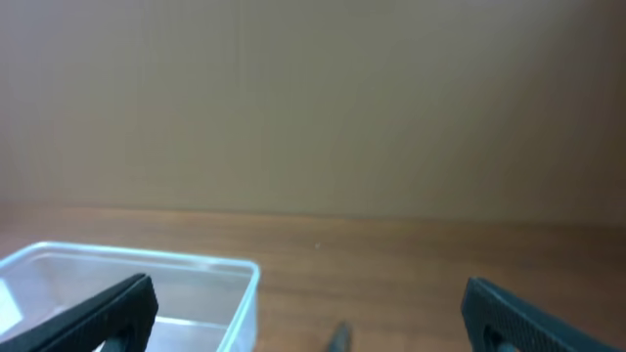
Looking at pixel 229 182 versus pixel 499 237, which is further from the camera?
pixel 229 182

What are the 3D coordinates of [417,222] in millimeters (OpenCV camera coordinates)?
(213, 95, 632)

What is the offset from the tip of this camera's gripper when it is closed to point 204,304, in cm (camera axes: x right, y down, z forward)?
(-12.6, 12.1, 28.5)

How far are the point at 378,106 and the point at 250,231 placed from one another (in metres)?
0.333

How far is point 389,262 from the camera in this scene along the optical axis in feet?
1.680

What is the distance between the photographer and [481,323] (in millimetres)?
85

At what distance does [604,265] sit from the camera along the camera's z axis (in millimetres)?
493

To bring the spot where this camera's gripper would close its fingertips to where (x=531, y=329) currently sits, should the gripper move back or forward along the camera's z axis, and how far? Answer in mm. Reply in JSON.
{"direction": "back", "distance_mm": 29}

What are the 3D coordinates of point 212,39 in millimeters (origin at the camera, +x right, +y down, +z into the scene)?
(-171, -238, 555)

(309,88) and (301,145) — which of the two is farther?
(301,145)

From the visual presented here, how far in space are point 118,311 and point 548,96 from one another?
2.152 feet

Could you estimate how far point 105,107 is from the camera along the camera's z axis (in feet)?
2.060

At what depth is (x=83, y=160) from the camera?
68.2cm

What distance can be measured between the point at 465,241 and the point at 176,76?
0.606 m

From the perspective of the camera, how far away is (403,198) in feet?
2.054

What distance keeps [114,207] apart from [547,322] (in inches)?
32.20

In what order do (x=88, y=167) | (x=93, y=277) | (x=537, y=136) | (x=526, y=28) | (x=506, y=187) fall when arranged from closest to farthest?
(x=93, y=277) < (x=526, y=28) < (x=537, y=136) < (x=506, y=187) < (x=88, y=167)

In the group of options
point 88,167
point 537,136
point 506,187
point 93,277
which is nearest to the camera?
point 93,277

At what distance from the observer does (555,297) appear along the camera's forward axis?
1.414ft

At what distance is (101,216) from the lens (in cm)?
67.8

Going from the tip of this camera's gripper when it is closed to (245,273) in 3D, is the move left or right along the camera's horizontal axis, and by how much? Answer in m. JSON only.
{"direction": "left", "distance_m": 0.070}

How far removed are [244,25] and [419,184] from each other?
1.408 ft

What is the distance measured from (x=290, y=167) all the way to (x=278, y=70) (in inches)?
7.25

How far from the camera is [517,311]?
0.233 ft

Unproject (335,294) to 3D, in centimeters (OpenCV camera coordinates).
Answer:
(3.7, 16.9, 44.8)

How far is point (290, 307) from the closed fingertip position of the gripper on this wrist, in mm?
361

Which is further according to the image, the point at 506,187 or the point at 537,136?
the point at 506,187
